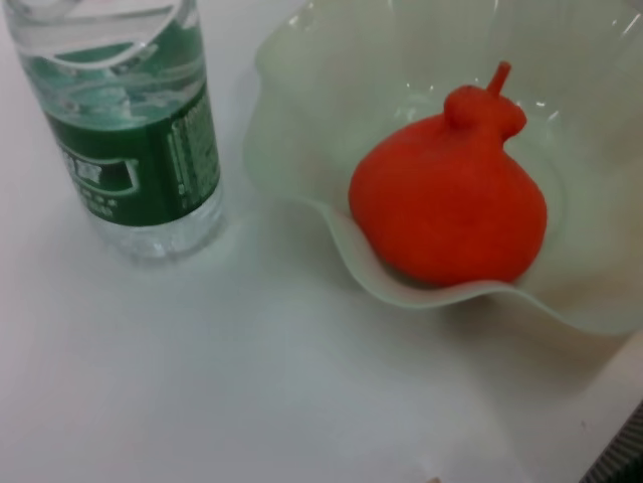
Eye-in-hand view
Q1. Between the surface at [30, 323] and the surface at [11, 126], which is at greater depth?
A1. The surface at [11, 126].

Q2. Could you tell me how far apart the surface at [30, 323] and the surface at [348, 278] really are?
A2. 5 inches.

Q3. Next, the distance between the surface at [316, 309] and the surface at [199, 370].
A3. 2 inches.

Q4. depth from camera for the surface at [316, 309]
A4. 10 inches.

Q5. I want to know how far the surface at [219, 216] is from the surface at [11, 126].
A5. 5 inches.

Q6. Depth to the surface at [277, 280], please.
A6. 11 inches.

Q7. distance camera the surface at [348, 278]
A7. 11 inches.

